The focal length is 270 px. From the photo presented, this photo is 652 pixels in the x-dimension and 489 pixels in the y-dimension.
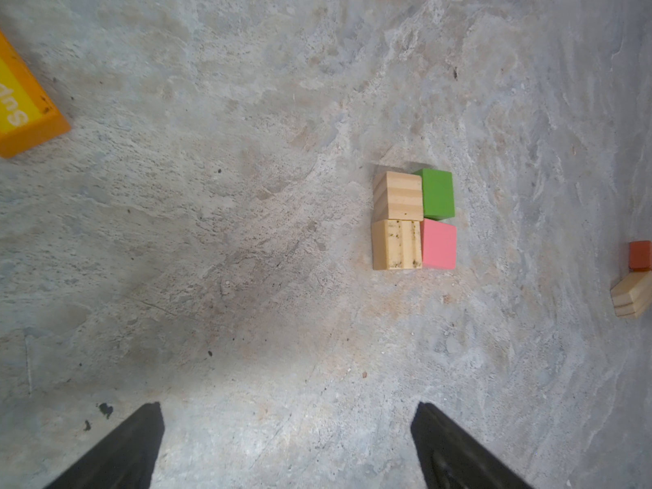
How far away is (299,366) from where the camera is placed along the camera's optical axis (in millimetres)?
157

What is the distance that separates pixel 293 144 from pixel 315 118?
0.024 metres

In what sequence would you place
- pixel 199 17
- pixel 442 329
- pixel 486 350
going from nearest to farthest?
pixel 199 17
pixel 442 329
pixel 486 350

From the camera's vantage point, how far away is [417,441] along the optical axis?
93mm

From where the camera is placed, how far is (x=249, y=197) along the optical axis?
6.05 inches

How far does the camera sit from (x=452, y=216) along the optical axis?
0.236 meters

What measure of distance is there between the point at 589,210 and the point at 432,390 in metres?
0.277

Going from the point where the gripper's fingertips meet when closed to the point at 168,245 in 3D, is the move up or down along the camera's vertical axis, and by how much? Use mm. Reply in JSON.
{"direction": "up", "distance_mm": 55}

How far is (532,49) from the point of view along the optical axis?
0.317m

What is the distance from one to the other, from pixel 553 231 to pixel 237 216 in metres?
0.310

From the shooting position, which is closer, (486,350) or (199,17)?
(199,17)

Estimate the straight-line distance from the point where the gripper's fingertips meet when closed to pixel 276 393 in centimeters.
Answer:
6.4

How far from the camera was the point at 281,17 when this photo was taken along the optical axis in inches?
7.00

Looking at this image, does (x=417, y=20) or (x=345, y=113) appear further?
(x=417, y=20)

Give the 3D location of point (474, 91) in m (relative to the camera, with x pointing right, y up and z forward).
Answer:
(0.126, 0.124, 0.266)

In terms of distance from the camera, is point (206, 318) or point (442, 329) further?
point (442, 329)

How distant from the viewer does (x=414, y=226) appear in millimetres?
194

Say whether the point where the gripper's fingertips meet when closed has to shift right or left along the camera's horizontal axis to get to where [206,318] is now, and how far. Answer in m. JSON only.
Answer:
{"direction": "left", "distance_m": 0.049}

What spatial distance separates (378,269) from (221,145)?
124 millimetres

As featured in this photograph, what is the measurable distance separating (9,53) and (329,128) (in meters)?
0.155

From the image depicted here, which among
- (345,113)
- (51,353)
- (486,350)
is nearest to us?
(51,353)

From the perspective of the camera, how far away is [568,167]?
0.328 metres

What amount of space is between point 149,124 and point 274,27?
9.9cm

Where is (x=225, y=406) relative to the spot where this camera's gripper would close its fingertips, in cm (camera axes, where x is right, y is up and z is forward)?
(-3.9, -2.4, 4.4)

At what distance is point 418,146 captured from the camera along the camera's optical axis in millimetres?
225

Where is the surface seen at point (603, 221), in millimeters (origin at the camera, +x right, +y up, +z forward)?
(302, 22, 353)

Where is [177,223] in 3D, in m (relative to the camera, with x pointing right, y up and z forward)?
(-0.078, 0.010, 0.133)
